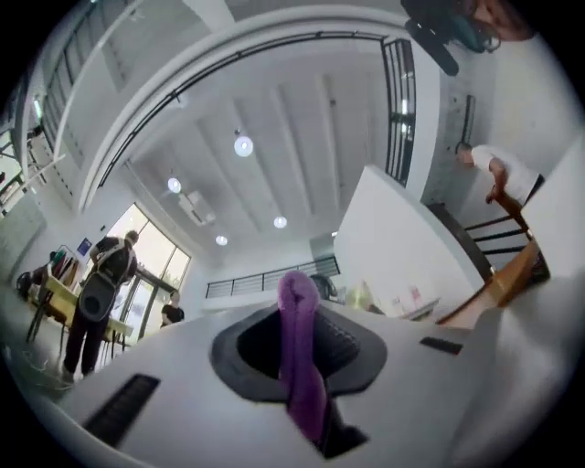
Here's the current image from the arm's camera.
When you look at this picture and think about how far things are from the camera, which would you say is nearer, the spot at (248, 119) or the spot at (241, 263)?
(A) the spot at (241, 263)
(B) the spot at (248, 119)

B

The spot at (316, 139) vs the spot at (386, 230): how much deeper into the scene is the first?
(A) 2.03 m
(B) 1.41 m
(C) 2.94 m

C

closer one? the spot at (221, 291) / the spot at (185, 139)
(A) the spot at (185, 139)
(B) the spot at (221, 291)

A

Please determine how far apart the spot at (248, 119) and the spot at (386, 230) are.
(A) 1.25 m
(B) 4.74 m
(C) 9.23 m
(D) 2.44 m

B

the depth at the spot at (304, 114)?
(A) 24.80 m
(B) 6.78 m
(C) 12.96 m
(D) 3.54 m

D

